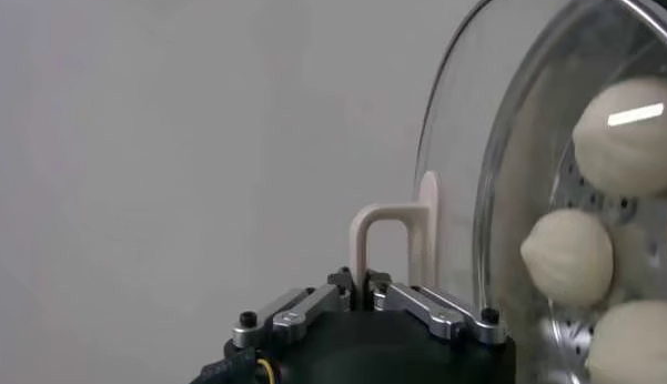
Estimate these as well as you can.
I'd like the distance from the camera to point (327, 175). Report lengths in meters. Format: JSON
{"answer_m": 0.548}

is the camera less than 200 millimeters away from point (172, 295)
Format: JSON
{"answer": false}

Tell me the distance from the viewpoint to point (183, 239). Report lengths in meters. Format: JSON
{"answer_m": 0.549}

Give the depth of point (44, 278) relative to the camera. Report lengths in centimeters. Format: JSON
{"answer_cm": 54.9}

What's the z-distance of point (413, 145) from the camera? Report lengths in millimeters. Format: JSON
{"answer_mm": 547}

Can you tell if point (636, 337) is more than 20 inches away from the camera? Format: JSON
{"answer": false}

